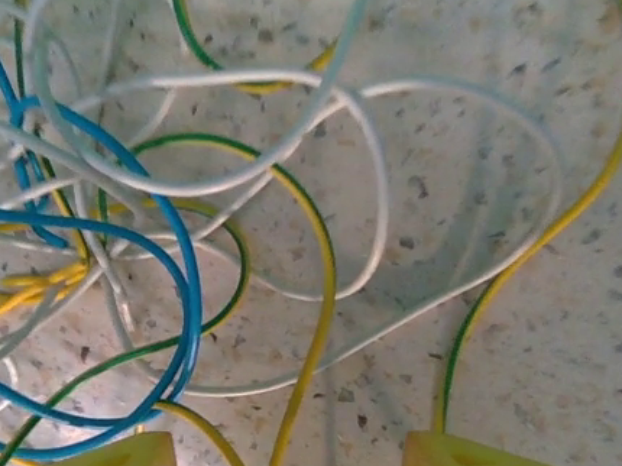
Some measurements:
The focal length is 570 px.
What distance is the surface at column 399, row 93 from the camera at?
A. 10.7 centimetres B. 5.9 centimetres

A.

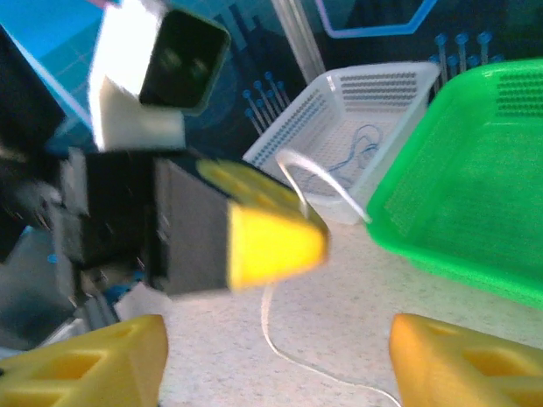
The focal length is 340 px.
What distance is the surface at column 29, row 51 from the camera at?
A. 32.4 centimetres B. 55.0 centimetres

B.

